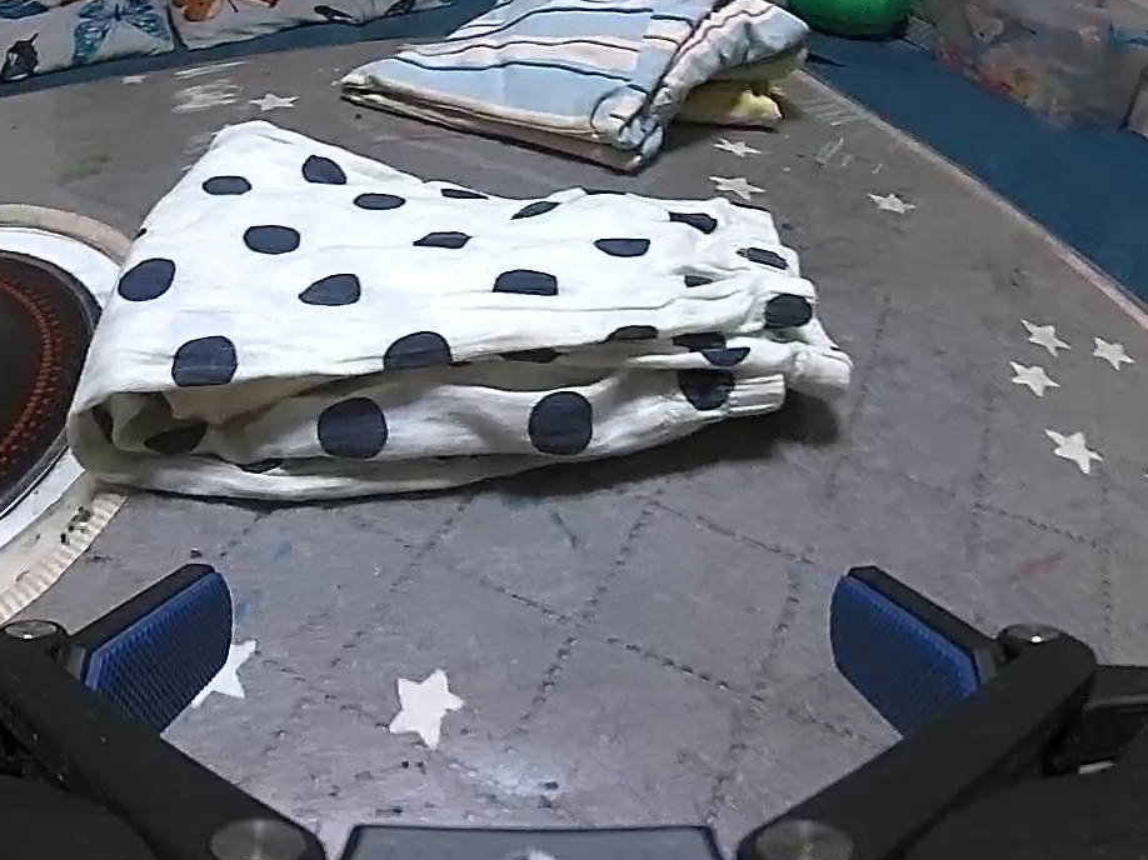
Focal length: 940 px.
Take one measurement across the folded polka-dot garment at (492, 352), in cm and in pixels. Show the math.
Real span: about 22.3 cm
Edges: (111, 291), (785, 400)
Apparent span = sqrt((785 - 111)^2 + (400 - 291)^2) = 683 px
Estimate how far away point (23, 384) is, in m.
0.32
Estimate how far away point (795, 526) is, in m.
0.28
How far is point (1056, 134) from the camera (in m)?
1.42
